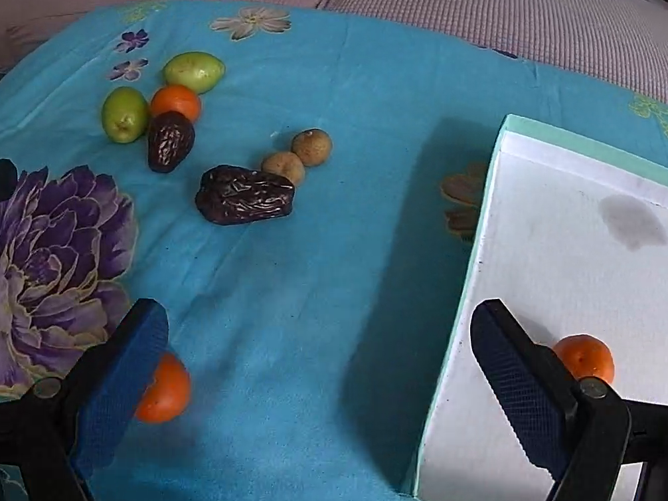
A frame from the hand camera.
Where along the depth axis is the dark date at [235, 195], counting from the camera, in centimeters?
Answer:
22.1cm
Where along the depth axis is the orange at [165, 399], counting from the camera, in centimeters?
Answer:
14.9cm
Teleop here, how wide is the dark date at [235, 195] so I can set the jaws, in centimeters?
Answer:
3.1cm
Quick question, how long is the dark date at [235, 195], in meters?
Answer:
0.053m
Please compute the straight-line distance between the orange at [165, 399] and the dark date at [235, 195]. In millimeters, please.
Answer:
114mm
